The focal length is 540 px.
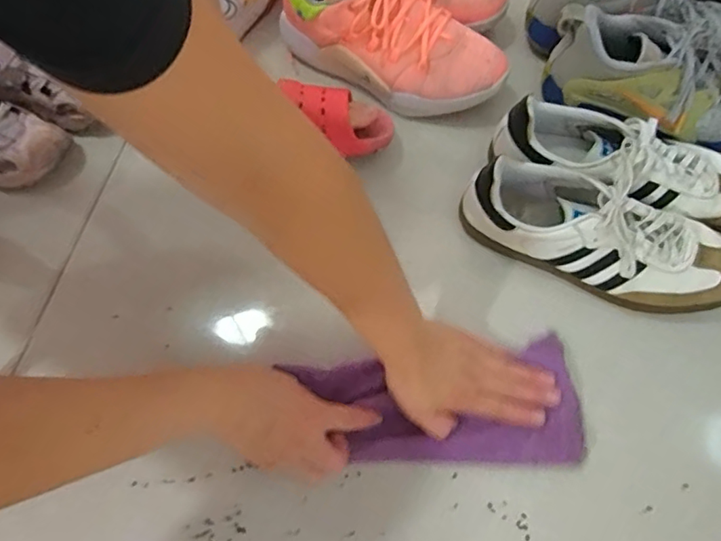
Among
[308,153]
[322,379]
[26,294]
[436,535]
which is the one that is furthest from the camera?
[26,294]

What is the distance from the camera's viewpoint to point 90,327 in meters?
0.589

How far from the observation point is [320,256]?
14.37 inches

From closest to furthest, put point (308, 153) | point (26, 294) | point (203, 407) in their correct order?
point (308, 153), point (203, 407), point (26, 294)

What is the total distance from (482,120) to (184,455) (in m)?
0.504

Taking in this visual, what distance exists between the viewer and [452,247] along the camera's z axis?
24.38 inches

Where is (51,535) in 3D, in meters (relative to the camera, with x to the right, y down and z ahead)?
(-0.283, 0.245, 0.521)

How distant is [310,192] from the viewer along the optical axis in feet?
1.073

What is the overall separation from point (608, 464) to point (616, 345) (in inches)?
4.91

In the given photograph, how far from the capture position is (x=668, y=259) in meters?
0.536

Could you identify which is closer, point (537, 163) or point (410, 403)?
point (410, 403)

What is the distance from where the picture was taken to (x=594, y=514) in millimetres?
501

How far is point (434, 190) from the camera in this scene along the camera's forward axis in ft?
2.090

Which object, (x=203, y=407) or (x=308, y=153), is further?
(x=203, y=407)

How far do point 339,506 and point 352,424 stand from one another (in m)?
0.080

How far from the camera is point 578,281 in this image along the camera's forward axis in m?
0.570

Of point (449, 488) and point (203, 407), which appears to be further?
point (449, 488)

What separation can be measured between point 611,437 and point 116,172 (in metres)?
0.629

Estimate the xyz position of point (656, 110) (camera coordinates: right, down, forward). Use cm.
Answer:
(34.2, -18.4, 59.7)

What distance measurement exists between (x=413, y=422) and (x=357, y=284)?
0.184 metres

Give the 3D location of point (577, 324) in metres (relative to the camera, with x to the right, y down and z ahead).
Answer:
(0.240, 0.060, 0.579)

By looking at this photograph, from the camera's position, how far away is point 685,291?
1.724 ft

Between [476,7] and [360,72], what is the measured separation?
0.586 feet
